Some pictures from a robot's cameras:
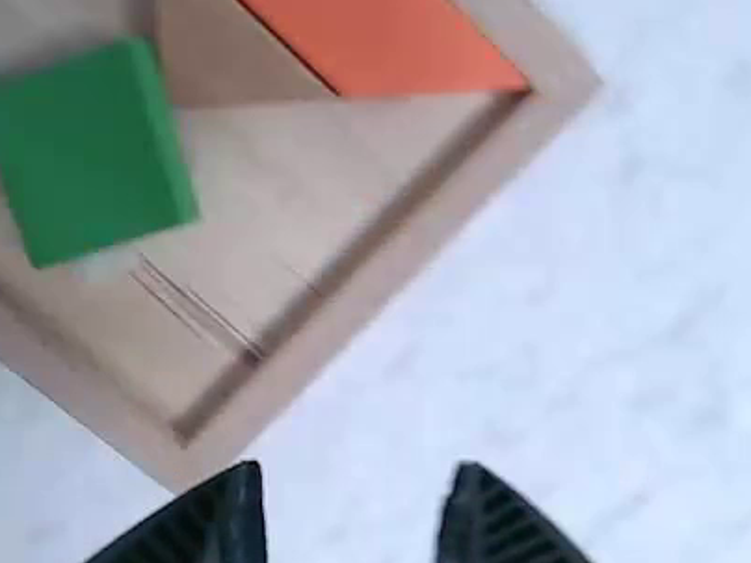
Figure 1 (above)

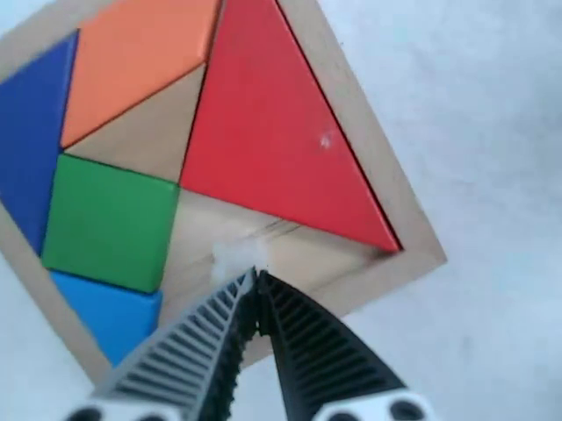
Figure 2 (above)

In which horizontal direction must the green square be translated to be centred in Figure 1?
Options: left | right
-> right
